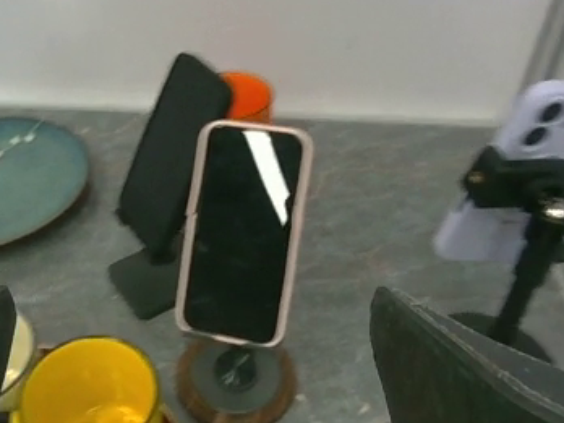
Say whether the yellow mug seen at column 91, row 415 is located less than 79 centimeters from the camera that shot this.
Yes
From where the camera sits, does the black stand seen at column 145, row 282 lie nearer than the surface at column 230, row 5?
Yes
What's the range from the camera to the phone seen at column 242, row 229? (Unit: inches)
~17.0 inches
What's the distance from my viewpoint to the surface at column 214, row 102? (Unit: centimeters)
~45.2 centimeters
